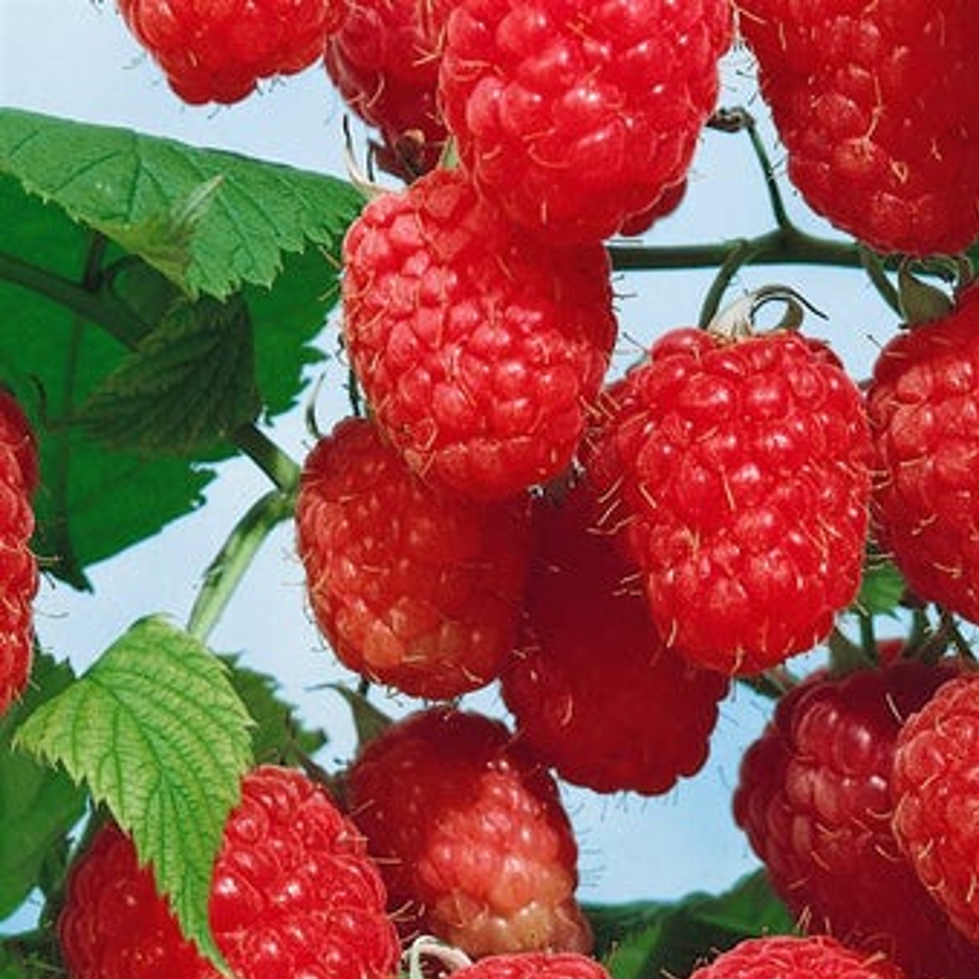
The straight-line distance between the small young leaf near [154, 755] and the point at [21, 327] is 0.061m.
The distance from the camera to the point at [21, 327] comes out to 0.378m.
The z-distance from the camera to the small young leaf near [154, 755] is 0.329m.
The distance from the camera to the point at [902, 862] is 0.353m.
The distance between the lens and the point at [737, 466] is 0.333m.
Seen from the camera, the point at [584, 148] lies at a depth of 0.318m.
The distance from the point at [902, 862] to the point at [584, 148] is 0.061m.
